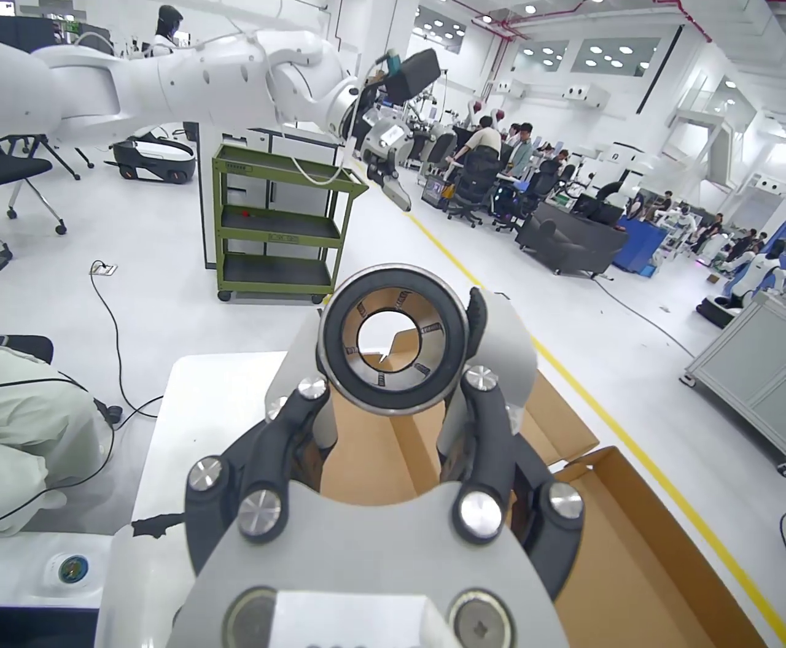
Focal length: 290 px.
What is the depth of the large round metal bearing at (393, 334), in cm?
9.6
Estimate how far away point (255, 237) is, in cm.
143.6
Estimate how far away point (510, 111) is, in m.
5.695
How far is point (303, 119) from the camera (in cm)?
41.3
